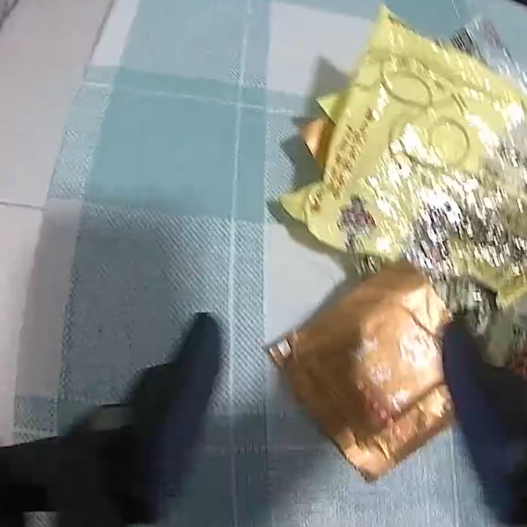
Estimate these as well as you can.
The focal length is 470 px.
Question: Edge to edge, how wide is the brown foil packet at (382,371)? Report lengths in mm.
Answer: 61 mm

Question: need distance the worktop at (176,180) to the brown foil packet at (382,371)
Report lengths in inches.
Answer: 4.1 in

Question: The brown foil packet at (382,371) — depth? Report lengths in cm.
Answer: 15.5 cm

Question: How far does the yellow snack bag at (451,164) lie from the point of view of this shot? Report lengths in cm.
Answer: 17.9 cm

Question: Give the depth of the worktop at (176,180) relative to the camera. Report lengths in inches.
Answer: 7.0 in

